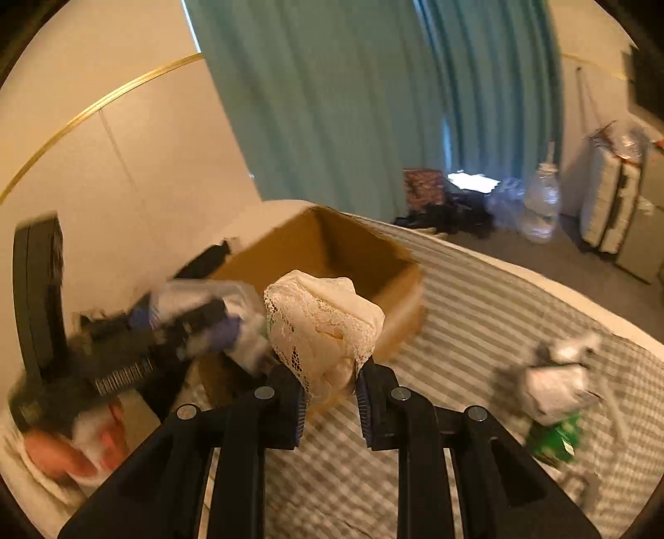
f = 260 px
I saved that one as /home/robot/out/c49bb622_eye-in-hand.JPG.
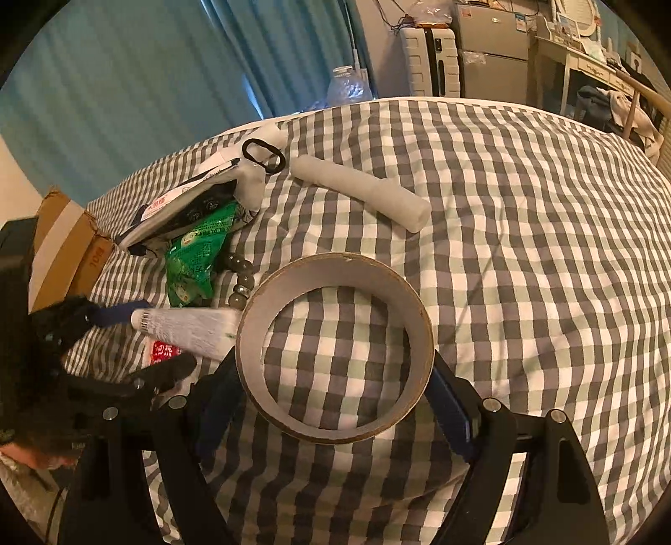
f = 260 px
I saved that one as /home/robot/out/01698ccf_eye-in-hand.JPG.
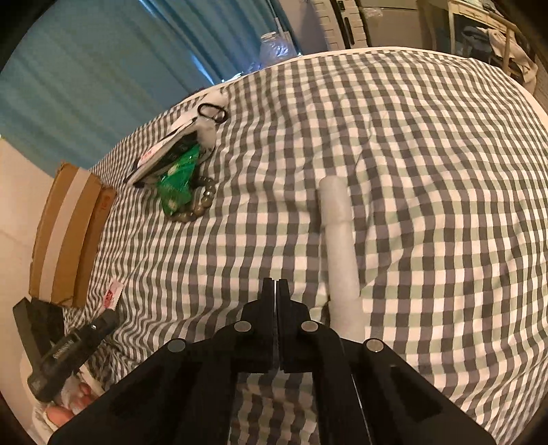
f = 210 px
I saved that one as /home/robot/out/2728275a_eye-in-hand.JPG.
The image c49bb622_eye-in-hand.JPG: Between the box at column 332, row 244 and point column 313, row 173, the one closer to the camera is the box at column 332, row 244.
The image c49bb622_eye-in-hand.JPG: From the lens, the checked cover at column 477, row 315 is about 13.3 in away.
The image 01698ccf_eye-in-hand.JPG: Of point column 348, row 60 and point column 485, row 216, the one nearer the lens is point column 485, row 216.
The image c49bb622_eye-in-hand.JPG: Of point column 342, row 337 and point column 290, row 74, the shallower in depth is point column 342, row 337.
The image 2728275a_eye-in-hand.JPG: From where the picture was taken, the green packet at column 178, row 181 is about 7.8 in away.
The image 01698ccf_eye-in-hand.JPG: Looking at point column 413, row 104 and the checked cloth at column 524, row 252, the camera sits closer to the checked cloth at column 524, row 252.
